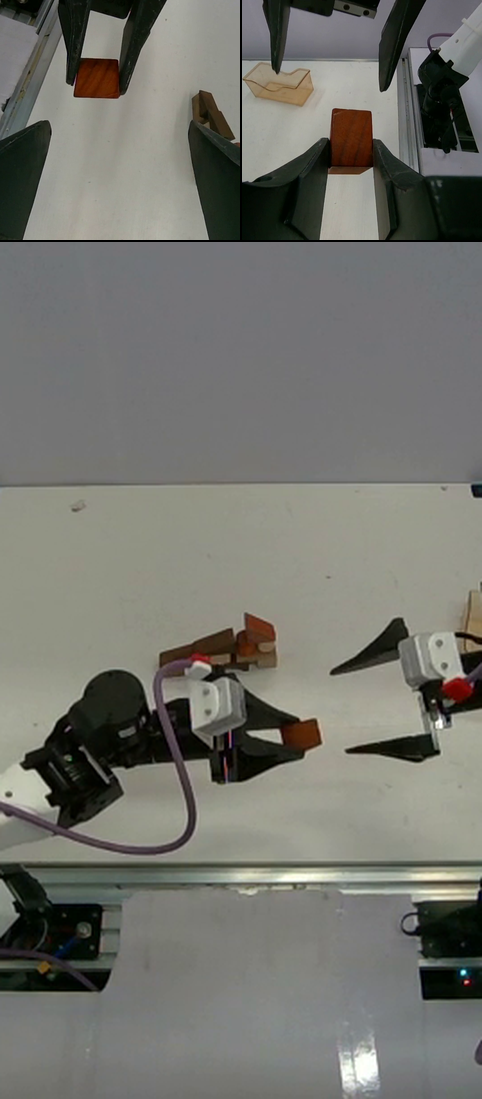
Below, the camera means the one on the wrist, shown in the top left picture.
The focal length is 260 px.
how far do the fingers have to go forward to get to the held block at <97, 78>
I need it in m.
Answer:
0.043 m.
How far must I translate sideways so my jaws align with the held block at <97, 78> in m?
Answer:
Left: 0.016 m.
